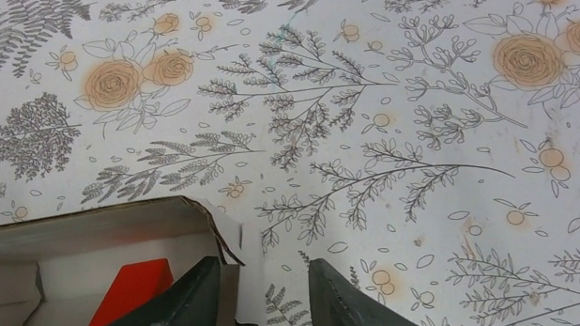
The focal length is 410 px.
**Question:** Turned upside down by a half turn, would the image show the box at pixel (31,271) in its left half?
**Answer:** no

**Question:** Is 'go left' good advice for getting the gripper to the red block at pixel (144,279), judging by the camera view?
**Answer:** yes

